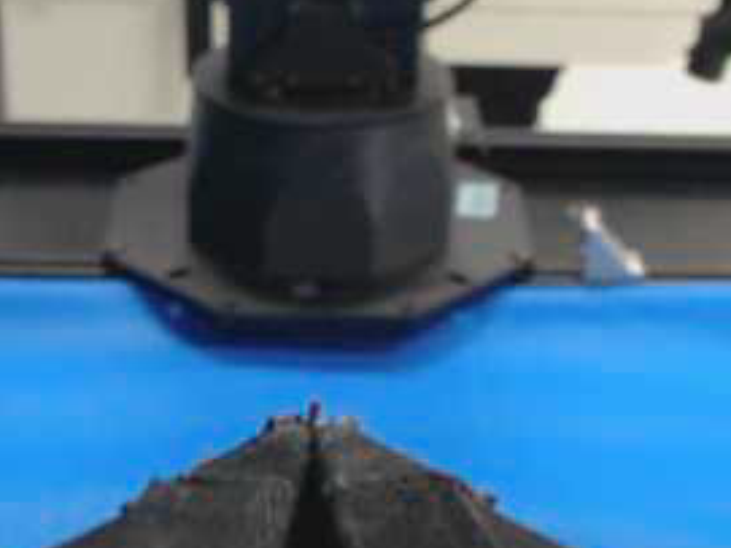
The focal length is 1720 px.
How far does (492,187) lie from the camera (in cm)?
84.5

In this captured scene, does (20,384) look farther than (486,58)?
No

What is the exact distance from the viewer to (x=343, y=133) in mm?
714

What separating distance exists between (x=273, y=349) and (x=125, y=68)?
0.675 metres

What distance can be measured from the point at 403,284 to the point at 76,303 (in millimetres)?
147

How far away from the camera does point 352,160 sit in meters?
0.720

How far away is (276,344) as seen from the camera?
29.10 inches

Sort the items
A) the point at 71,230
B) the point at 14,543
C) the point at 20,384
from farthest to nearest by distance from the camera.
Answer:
1. the point at 71,230
2. the point at 20,384
3. the point at 14,543

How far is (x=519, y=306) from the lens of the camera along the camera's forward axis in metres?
0.770

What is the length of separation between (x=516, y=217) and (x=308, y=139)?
0.472 ft

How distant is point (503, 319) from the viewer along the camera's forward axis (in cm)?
76.0

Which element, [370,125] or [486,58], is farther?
[486,58]

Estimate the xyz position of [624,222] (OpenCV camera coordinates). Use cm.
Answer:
(12.7, -2.5, 85.5)

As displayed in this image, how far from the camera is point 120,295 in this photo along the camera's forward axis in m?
0.773

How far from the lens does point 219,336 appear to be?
0.745 m

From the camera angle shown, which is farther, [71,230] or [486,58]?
[486,58]

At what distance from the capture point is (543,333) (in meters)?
0.750

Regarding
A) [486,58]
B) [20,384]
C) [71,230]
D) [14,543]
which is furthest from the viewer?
[486,58]

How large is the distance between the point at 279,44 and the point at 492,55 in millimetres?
600

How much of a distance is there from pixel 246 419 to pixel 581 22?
2.247ft

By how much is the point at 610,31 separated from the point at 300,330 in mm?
631

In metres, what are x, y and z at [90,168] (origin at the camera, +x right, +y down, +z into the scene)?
(-0.143, -0.055, 0.892)

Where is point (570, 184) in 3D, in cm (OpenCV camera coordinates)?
(10.5, -4.5, 89.3)
